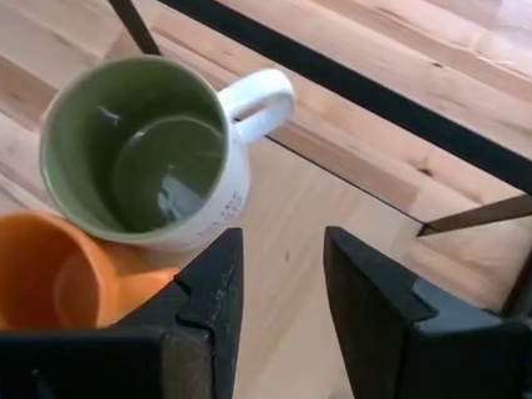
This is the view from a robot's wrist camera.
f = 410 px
Scanning the image column by column from left to right, which do you reach first, the white handle at column 263, row 87 or the green mug at column 147, row 135? Answer: The green mug.
Turning the picture a quarter turn counterclockwise, is the orange mug at column 25, row 276 then below or above the green mug at column 147, row 135? Answer: Below.
Coming at the orange mug at column 25, row 276 from the side opposite the white handle at column 263, row 87: is that the right or left in the camera image? Answer: Left.
